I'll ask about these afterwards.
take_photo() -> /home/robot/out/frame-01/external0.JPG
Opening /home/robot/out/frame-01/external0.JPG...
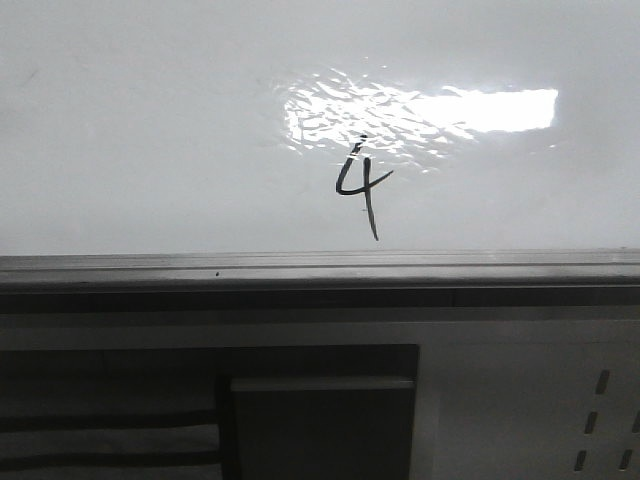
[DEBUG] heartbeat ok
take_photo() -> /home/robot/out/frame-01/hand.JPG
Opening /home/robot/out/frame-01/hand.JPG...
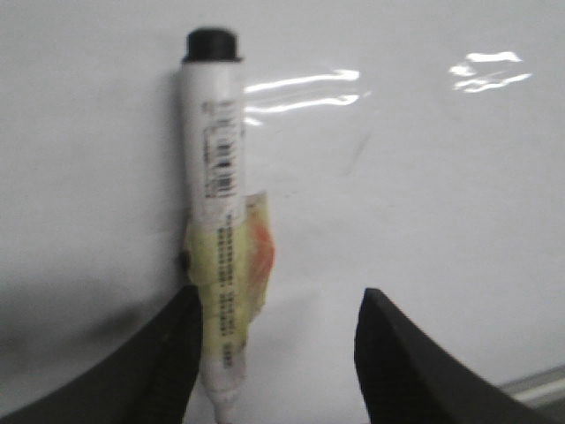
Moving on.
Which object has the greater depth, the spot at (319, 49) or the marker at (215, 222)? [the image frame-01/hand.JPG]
spot at (319, 49)

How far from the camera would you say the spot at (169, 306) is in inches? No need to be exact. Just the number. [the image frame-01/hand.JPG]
4

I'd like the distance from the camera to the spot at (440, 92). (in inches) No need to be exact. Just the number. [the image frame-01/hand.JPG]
6

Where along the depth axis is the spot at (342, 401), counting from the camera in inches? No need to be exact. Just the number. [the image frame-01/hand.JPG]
7

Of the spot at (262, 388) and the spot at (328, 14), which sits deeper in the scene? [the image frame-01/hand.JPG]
spot at (262, 388)

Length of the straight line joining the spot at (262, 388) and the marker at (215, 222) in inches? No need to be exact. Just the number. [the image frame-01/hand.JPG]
4

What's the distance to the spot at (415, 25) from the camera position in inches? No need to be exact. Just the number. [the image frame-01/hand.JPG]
6

